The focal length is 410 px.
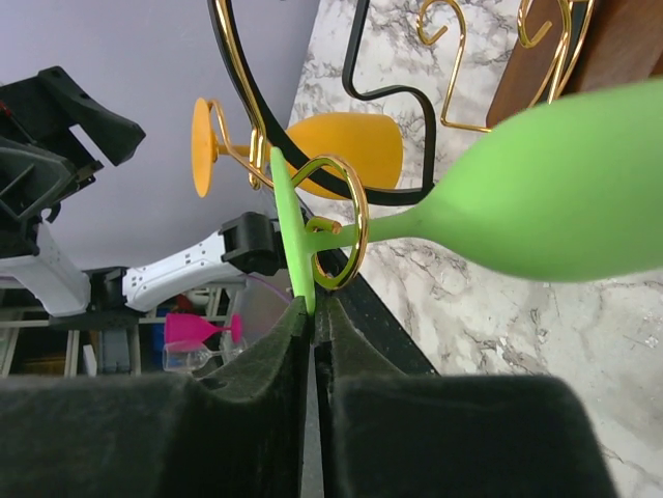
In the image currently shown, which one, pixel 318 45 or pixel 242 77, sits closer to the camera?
pixel 242 77

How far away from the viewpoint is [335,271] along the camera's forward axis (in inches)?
23.72

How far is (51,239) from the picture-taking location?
51.6 centimetres

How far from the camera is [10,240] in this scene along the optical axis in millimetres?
441

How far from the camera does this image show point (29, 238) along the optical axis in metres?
0.47

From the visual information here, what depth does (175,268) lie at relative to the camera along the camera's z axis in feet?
2.04

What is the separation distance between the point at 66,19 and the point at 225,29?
0.61 m

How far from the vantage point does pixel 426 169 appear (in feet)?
0.94

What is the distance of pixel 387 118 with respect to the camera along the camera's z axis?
0.36m

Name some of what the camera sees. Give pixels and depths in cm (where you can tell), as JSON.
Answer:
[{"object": "gold scroll ring", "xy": [334, 226]}, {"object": "bowl", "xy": [559, 197], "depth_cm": 14.1}]

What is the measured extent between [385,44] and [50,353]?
2.62 m

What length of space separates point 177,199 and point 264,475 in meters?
0.86

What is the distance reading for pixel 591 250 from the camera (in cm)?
14.5

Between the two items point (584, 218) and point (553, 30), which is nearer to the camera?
point (584, 218)

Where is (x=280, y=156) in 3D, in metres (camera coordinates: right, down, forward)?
(-0.020, -0.036, 0.155)

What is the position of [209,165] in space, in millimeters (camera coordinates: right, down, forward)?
(-90, -62, 296)

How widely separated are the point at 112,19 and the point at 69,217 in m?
0.37

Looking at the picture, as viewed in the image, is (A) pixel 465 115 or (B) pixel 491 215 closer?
(B) pixel 491 215
